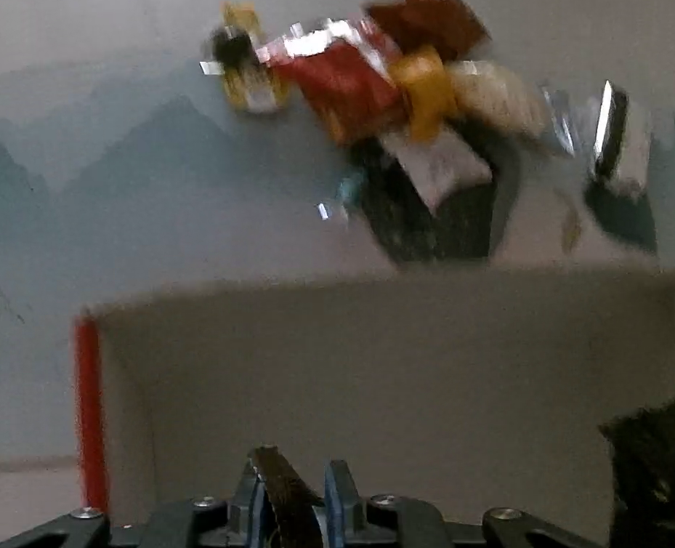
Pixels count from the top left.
I want to know how far the spot at (64, 38) is from the camera. Use a full sentence.

The z-distance from the camera to the spot at (64, 38) is 36.6 cm.

Which is closer: the spot at (392, 443), the spot at (604, 93)? Use a full sentence.

Looking at the spot at (392, 443) and the spot at (604, 93), what sits nearer the lens is the spot at (392, 443).

Check whether the distance from the camera to the box at (374, 356) exceeds 12 cm. Return a boolean.

true

